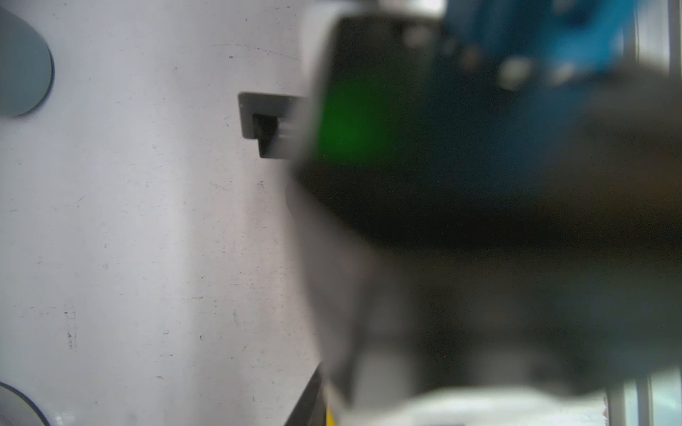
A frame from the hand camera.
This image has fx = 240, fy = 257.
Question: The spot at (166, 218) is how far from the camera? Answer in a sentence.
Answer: Seen from the camera, the spot at (166, 218) lies at a depth of 18.4 cm.

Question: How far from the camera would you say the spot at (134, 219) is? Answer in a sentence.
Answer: Relative to the camera, the spot at (134, 219) sits at a depth of 18.6 cm.

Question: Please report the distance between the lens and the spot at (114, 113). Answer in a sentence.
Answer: The range from the camera to the spot at (114, 113) is 18.4 cm.

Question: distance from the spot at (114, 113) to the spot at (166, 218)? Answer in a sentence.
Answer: distance from the spot at (114, 113) to the spot at (166, 218) is roughly 8.6 cm

